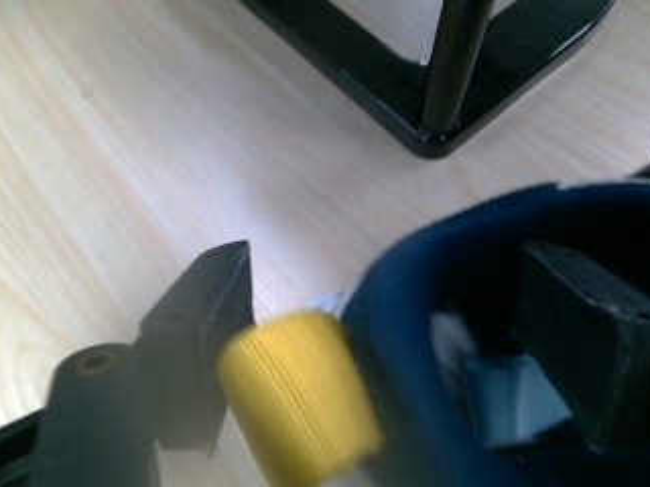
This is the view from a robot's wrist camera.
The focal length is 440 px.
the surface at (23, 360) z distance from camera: 17.2 cm.
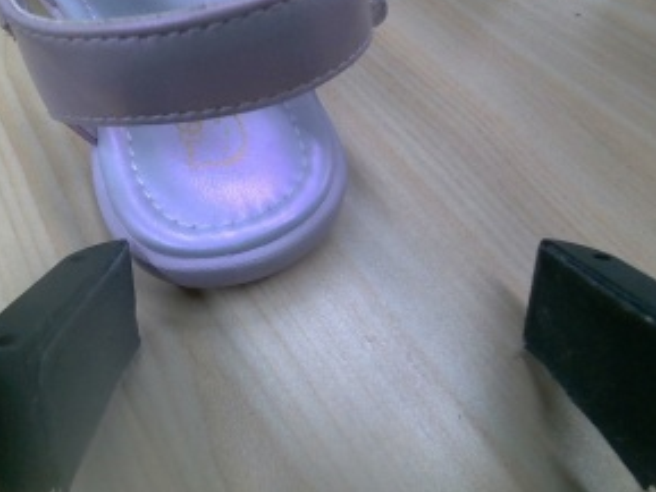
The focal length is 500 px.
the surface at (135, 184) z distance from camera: 10.3 cm.
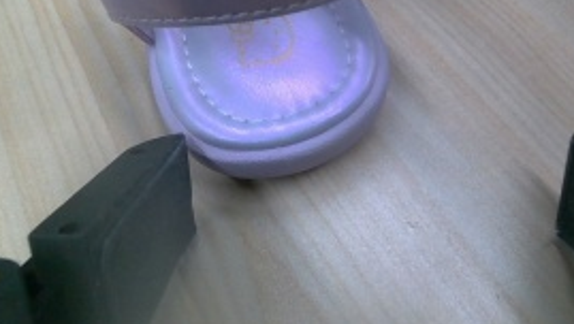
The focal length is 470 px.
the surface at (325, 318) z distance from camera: 9.6 cm.
